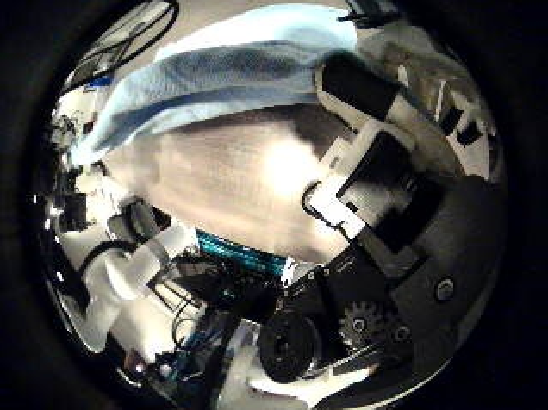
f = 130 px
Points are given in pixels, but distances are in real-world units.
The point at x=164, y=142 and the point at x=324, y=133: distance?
around 12.4 inches

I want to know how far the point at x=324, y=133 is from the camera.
around 6.0 inches

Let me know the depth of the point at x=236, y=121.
around 6.7 inches

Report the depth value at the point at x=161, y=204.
around 11.3 inches

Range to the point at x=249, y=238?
around 9.9 inches

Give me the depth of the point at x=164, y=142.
around 8.2 inches

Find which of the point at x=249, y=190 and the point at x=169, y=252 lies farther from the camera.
the point at x=169, y=252

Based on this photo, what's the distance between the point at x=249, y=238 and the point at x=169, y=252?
around 11.6 inches

